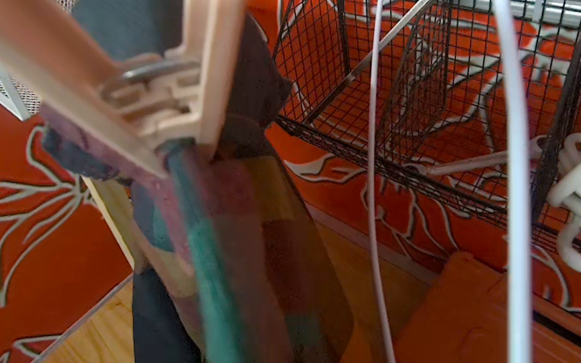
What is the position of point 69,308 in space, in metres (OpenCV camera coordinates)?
(-0.328, 0.171, 0.671)

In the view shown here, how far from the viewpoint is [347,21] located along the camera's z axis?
45.3 centimetres

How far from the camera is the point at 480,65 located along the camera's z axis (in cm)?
40.6

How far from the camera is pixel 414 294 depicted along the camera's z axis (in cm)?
60.3

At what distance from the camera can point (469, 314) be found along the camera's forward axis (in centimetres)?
50.7

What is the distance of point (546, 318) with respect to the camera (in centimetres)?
51.6

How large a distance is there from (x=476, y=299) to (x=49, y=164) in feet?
1.802

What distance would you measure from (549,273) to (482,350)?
0.389ft

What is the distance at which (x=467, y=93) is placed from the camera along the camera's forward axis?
435mm

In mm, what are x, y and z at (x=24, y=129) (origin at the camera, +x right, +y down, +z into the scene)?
(-321, -62, 520)

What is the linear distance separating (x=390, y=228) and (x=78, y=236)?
1.484 ft

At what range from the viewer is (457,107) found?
0.453 meters

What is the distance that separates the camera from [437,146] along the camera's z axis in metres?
0.506

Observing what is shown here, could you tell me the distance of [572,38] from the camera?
0.341 metres

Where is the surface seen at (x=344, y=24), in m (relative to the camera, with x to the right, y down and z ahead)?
(0.059, -0.162, 0.454)
